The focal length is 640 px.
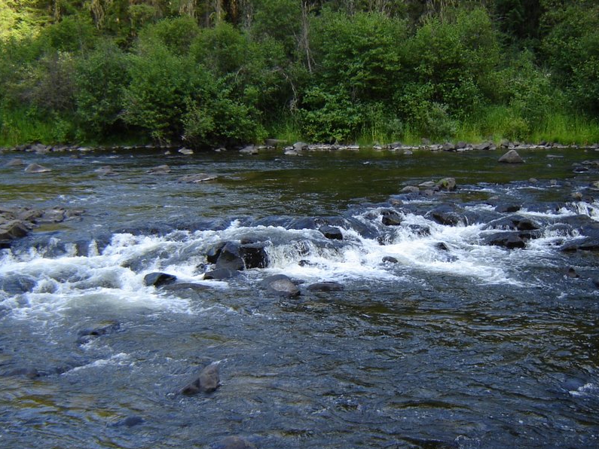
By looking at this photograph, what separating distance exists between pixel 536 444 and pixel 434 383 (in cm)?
147

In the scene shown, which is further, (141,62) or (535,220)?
(141,62)

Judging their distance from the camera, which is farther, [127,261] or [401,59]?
[401,59]

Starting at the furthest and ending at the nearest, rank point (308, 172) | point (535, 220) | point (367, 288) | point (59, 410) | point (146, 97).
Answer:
1. point (146, 97)
2. point (308, 172)
3. point (535, 220)
4. point (367, 288)
5. point (59, 410)

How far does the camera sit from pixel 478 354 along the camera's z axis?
7788 mm

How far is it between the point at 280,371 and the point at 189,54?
82.8ft

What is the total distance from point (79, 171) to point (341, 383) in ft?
59.1

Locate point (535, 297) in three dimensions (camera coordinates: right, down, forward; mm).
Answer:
(3662, 1129, 9850)

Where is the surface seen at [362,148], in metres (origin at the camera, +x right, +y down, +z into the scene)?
(2.72, -3.25, 27.54)

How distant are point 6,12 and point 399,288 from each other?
4122cm

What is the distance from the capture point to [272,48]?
29983 mm

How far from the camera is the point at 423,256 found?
1237 cm

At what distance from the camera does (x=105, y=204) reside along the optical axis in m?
16.8

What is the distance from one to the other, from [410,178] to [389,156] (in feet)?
18.3

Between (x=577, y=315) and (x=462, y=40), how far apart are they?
23969mm

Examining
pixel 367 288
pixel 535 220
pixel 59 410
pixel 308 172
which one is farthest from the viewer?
pixel 308 172

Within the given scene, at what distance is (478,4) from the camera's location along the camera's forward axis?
35979 millimetres

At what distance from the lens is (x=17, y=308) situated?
10023mm

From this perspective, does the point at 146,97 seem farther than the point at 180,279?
Yes

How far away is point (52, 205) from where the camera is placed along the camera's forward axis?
16.9 m

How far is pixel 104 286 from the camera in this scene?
436 inches

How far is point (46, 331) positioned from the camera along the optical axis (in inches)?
356

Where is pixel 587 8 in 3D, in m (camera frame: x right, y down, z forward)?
(15.31, -11.47, 34.08)
